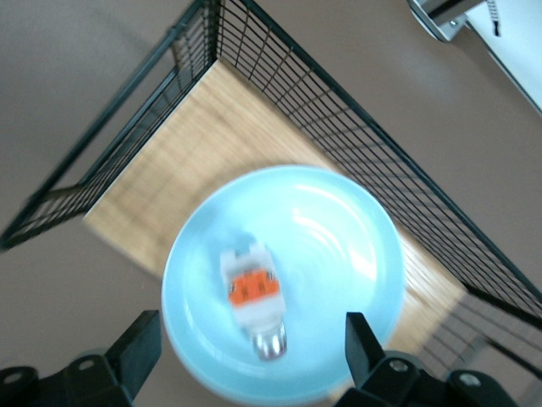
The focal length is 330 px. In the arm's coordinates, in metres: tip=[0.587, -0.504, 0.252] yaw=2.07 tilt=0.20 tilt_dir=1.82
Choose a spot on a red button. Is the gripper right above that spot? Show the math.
Red button: at (252, 292)
Spot straight below the gripper: (241, 289)
Error right in the image ≈ 0.008 m
Error up in the image ≈ -0.003 m
Image right, in the arm's axes = (cos(yaw), sin(yaw)) = (cos(2.07), sin(2.07)) = (-0.479, 0.878)
Image up, in the arm's axes = (-sin(yaw), cos(yaw)) = (-0.878, -0.479)
Move = error right × image right + error up × image up = 0.008 × (-0.479, 0.878) + (-0.003) × (-0.878, -0.479) = (-0.001, 0.008) m
Goal = tip + move = (0.587, -0.504) + (-0.001, 0.008) = (0.586, -0.496) m
Length of the move = √((-0.001)² + 0.008²) = 0.008 m
Lined up (within 0.02 m)? 0.008 < 0.02, so yes
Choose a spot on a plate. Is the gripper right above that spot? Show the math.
Plate: at (339, 255)
Spot straight below the gripper: (241, 289)
Error right in the image ≈ 0.080 m
Error up in the image ≈ 0.009 m
Image right, in the arm's axes = (cos(yaw), sin(yaw)) = (cos(2.07), sin(2.07)) = (-0.479, 0.878)
Image up, in the arm's axes = (-sin(yaw), cos(yaw)) = (-0.878, -0.479)
Move = error right × image right + error up × image up = 0.080 × (-0.479, 0.878) + 0.009 × (-0.878, -0.479) = (-0.046, 0.066) m
Goal = tip + move = (0.587, -0.504) + (-0.046, 0.066) = (0.541, -0.438) m
Length of the move = √((-0.046)² + 0.066²) = 0.080 m
Lined up (within 0.02 m)? 0.080 ≥ 0.02, so no
